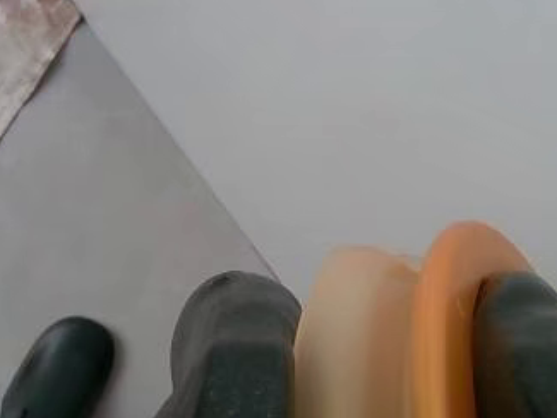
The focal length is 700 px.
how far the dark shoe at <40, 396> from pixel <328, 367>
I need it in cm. 56.4 cm
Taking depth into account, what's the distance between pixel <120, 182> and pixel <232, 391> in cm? 59.1 cm
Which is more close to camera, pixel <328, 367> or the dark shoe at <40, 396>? pixel <328, 367>
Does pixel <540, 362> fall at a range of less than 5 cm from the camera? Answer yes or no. no
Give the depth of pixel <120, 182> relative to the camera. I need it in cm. 64.2 cm
